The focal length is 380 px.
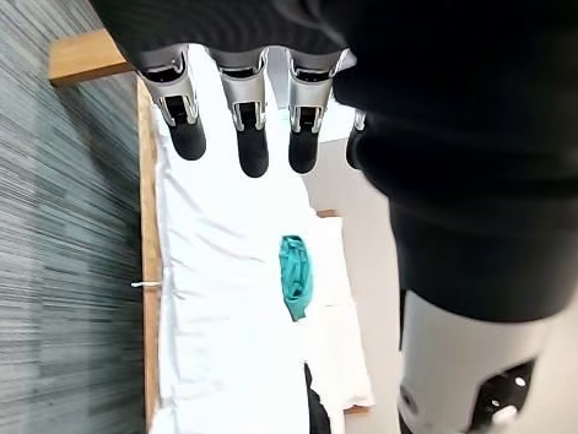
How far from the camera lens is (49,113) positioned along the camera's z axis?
996mm

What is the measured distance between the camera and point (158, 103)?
146mm

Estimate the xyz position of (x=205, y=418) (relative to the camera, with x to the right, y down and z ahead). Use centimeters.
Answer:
(-15.4, 37.5, 70.4)

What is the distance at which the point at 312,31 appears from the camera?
79 millimetres

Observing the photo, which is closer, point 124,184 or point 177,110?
point 177,110

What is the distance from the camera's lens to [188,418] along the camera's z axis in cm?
70.8

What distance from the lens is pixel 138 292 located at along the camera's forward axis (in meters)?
1.242

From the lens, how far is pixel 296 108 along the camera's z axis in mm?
163

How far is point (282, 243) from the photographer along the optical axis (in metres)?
0.853

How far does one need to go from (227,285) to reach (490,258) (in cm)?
74.2

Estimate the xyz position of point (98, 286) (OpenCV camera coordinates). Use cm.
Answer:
(-52.1, 19.1, 106.2)

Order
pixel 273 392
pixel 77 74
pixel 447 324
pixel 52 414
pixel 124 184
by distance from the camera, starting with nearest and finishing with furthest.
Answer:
pixel 447 324
pixel 273 392
pixel 52 414
pixel 77 74
pixel 124 184

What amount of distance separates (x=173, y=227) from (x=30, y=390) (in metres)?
0.454

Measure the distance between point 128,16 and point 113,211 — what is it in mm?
1215

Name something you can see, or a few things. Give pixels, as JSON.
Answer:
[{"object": "teal garment", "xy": [293, 276]}]

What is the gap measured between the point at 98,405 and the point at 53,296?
1.059 ft

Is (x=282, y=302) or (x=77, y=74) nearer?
(x=282, y=302)

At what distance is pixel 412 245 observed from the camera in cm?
7.2
